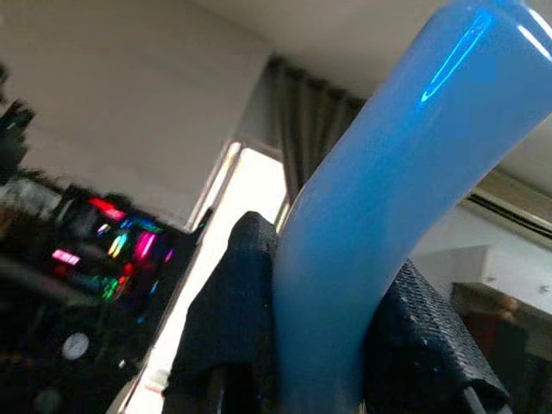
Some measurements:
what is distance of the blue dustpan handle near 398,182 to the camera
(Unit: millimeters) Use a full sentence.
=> The distance from the camera to the blue dustpan handle near 398,182 is 58 mm.
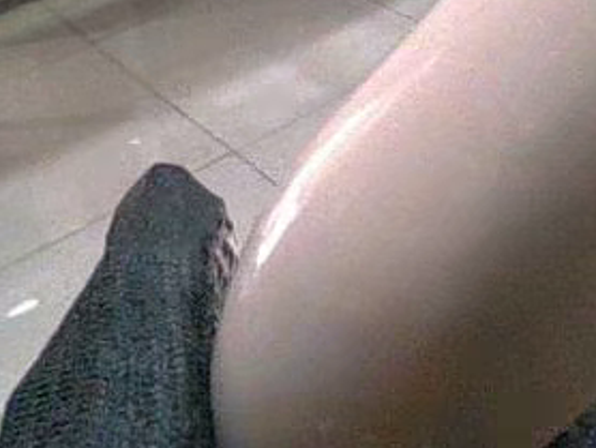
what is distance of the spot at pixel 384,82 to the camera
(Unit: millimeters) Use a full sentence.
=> The distance from the camera to the spot at pixel 384,82 is 62 mm.
